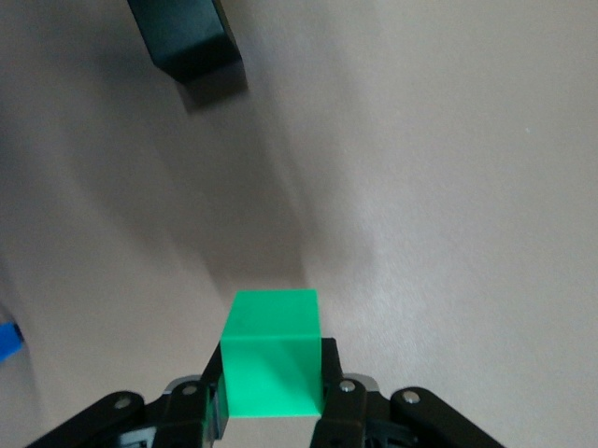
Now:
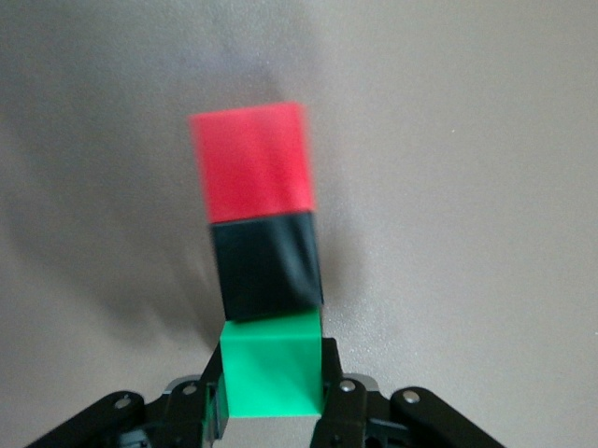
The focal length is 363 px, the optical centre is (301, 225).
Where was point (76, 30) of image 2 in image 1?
out of view
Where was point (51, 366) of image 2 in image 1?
[45, 160]
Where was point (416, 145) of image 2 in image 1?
out of view
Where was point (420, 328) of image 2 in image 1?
[349, 122]
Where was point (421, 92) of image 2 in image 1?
out of view
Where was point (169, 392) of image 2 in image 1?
on the gripper
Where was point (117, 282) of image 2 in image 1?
[90, 86]
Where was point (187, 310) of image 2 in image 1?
[145, 109]
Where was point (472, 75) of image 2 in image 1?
out of view
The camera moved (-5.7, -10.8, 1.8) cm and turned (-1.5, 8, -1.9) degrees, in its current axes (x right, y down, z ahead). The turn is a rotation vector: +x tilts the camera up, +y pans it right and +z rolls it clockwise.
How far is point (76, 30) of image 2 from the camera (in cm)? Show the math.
In image 1: out of view, so can't triangulate
Depth by eye ≈ 13.9 cm
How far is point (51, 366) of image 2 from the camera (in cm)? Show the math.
In image 1: (45, 160)
Lens distortion: small
Corrected for the turn = (45, 160) rotated by (1.5, -8, 1.9) degrees = (-39, 131)
Parallax in y = 131 - 366 = -235 px
Pixels from centre = 131 - 225 = -94 px
Depth = (focal length · move down - pixels from centre · move ahead) / parallax = (363 · (-10.8) - (-94) · 1.8) / (-235) = (-3920.4 - (-169.2)) / (-235) = -3751.2 / (-235) = 16.0 cm
